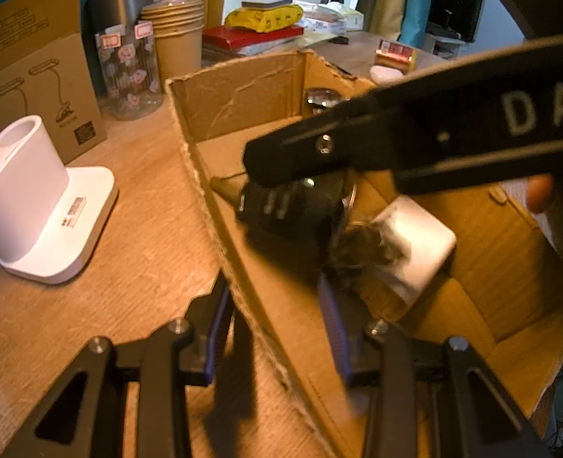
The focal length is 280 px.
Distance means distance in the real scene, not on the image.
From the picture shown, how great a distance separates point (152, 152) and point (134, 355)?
0.638ft

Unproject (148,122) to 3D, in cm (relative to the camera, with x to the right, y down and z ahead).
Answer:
(-14.1, -11.0, 24.9)

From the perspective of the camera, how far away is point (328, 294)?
10.6cm

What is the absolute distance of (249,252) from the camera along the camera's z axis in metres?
0.16

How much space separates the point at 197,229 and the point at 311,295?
0.271ft

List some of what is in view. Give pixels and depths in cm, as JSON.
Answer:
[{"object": "black car key", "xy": [288, 208], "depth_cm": 11.9}, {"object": "white flat box", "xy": [419, 254], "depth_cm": 12.5}, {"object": "open cardboard box", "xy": [232, 97], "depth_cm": 20.5}]

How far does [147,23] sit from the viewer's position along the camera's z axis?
18.8 cm

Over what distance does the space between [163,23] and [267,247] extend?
0.854 feet

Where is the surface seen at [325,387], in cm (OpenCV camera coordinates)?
(2.1, 7.5, 11.2)

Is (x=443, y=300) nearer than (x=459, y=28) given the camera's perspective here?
Yes

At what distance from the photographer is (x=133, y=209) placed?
0.18 m

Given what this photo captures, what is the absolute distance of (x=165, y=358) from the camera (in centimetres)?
6.5

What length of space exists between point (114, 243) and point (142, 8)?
29.4cm

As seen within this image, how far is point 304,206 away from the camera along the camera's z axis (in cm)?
11.8

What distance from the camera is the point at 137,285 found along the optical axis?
141mm

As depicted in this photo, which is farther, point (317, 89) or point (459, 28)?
point (459, 28)

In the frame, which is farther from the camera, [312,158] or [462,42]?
[462,42]

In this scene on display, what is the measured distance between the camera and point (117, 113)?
0.24 m
